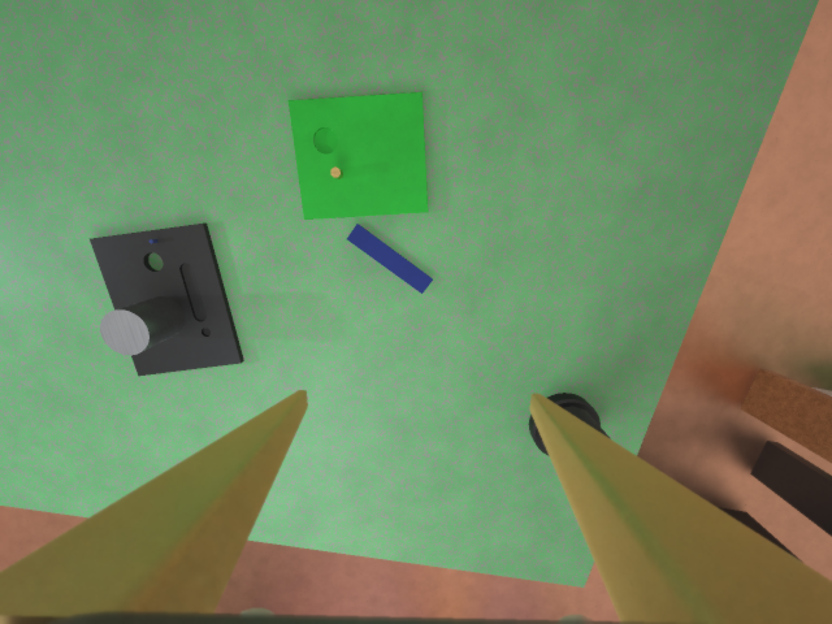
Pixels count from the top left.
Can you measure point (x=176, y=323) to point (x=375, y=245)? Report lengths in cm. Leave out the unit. 25.3
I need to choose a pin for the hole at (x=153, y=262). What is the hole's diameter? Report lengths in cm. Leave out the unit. 2.3
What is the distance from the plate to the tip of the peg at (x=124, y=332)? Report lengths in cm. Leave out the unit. 6.3
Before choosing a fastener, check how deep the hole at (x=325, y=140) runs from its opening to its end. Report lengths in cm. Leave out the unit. 0.5
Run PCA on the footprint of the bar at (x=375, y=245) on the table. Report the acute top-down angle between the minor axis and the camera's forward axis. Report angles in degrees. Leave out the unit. 36
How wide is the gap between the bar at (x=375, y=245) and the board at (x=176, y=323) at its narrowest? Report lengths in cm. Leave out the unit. 15.9
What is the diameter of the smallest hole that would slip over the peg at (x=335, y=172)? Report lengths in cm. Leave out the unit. 1.1
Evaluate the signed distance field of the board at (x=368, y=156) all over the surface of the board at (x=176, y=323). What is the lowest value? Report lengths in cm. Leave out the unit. 11.6
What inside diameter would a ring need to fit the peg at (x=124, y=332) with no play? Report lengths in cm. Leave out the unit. 5.1
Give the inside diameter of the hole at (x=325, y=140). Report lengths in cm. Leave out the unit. 2.7
